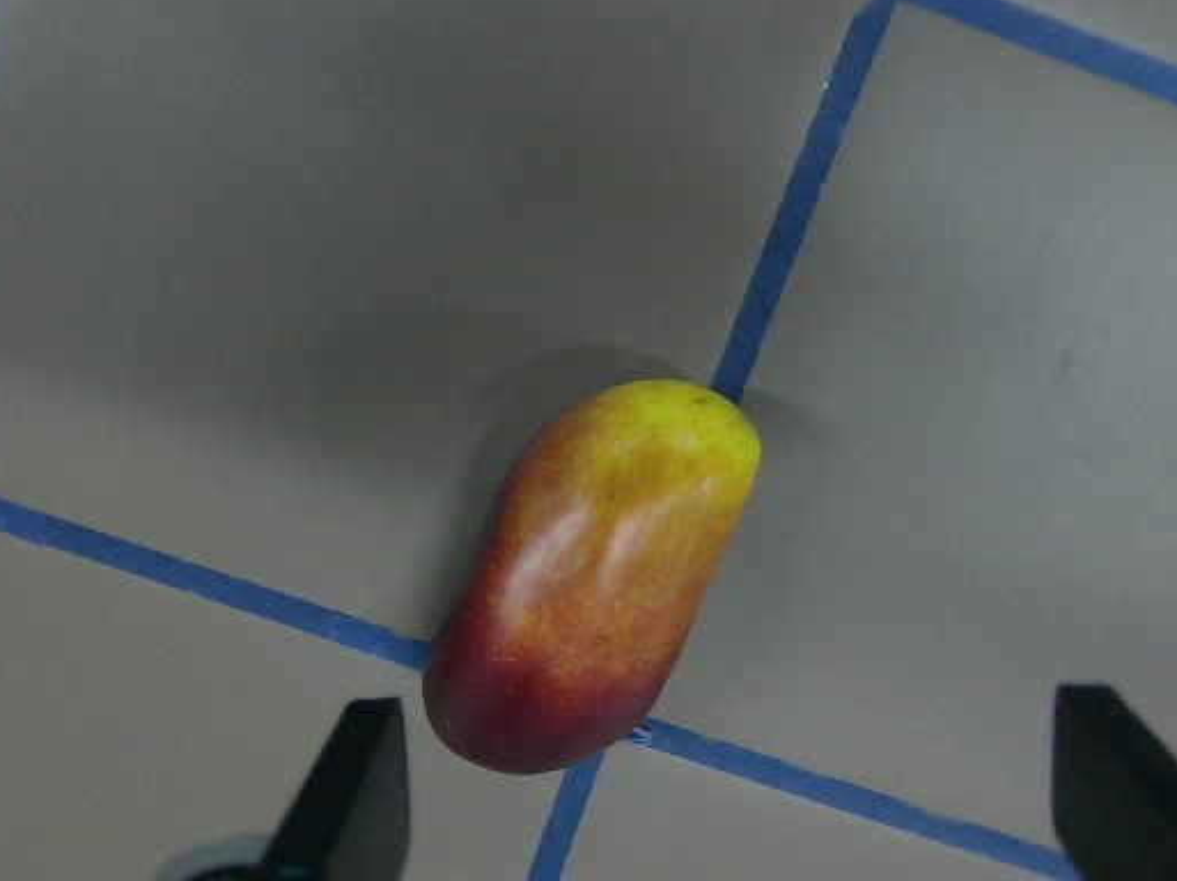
* **breadth of the mango @ (620, 503):** 5.9 centimetres
* **the mango @ (620, 503) major axis length:** 11.4 centimetres
